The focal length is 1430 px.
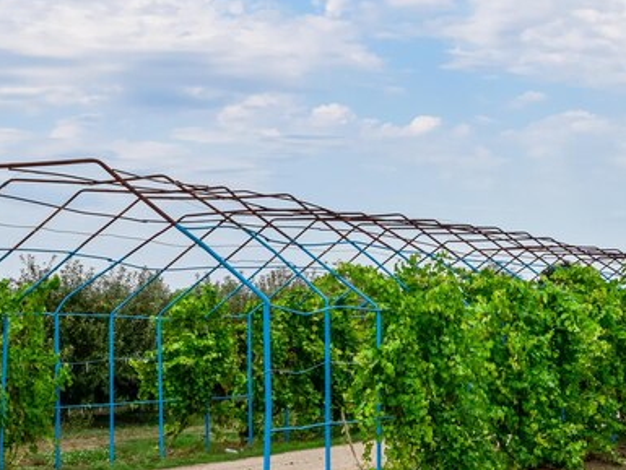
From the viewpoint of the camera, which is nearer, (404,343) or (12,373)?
(404,343)

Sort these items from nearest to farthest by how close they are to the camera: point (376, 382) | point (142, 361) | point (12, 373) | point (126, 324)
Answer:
point (376, 382), point (12, 373), point (142, 361), point (126, 324)

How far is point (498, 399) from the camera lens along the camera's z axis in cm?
2098

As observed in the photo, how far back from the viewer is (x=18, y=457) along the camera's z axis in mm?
24109

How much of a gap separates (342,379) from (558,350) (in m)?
6.50

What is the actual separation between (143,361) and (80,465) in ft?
11.2

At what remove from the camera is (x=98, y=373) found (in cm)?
3267

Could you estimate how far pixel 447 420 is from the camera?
62.8ft

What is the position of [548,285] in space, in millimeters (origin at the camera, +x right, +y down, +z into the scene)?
(3678, 789, 22410)

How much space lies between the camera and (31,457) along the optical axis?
24.4m

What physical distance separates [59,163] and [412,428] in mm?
5797

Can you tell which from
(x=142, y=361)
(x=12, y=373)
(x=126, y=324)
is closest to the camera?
(x=12, y=373)

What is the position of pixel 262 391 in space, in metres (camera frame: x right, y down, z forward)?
(-0.94, 2.92, 26.68)

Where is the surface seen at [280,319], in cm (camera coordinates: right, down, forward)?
(-64, 165, 2791)

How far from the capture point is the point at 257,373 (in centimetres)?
2680

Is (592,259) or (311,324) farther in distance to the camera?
(592,259)

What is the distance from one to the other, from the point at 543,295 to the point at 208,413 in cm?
741

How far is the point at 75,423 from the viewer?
107 feet

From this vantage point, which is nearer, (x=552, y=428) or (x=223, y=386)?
(x=552, y=428)

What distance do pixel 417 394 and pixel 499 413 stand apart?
223 cm

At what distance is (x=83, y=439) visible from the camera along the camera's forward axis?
29112mm

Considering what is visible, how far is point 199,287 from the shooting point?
27.6 m

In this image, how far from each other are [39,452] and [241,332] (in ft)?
16.0
